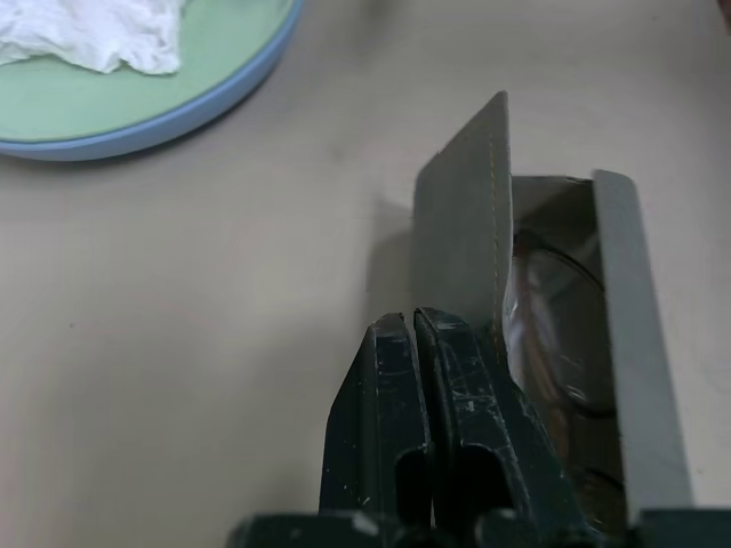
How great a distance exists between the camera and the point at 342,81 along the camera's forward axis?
0.215 m

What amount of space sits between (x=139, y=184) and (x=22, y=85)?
8.3 cm

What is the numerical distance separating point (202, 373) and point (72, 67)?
6.64 inches

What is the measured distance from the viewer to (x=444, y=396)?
0.066 meters

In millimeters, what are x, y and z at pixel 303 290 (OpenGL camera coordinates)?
(-23, -5, -169)

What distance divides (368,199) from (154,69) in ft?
0.396

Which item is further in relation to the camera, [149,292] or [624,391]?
[149,292]

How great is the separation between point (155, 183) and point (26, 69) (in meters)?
0.098

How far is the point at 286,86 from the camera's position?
0.213 meters

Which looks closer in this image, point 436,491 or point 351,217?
point 436,491

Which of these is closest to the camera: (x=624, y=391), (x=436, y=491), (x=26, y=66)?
(x=436, y=491)

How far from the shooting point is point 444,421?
6.4cm

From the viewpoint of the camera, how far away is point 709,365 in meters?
0.146

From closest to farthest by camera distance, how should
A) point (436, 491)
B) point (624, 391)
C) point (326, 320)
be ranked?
point (436, 491) < point (624, 391) < point (326, 320)

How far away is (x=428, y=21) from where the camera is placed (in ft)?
0.762

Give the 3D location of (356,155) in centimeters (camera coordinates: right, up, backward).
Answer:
(-0.4, 5.3, -19.7)

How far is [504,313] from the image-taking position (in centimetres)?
8.9

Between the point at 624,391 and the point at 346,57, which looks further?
the point at 346,57

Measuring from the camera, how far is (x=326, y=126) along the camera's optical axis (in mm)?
204

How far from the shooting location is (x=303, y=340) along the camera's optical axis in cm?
16.0

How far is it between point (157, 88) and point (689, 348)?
239mm

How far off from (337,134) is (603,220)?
11.8cm

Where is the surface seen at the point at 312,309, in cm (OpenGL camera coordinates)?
(-1.9, -1.2, -16.6)
